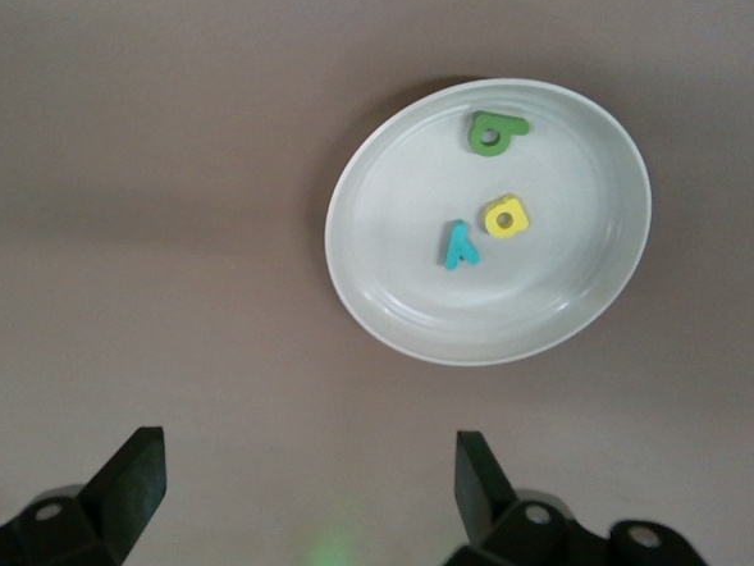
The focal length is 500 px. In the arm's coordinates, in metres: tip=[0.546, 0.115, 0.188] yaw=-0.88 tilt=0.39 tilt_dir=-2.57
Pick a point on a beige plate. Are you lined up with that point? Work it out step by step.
Beige plate: at (383, 278)
Going straight down, the gripper lands at: (339, 225)
Offset right in the picture: about 0.029 m
Offset up in the picture: about -0.046 m
Picture right, in the arm's axes = (cos(yaw), sin(yaw)) = (cos(-0.88), sin(-0.88)) = (0.637, -0.771)
Picture up, in the arm's axes = (-sin(yaw), cos(yaw)) = (0.771, 0.637)
Move = offset right * picture right + offset up * picture up = 0.029 * (0.637, -0.771) + (-0.046) * (0.771, 0.637) = (-0.017, -0.052) m
New position = tip + move = (0.546, 0.115) + (-0.017, -0.052) = (0.529, 0.063) m
Distance to move = sqrt((-0.017)^2 + (-0.052)^2) = 0.055 m
Lined up (within 0.02 m)? 0.055 >= 0.02, so no
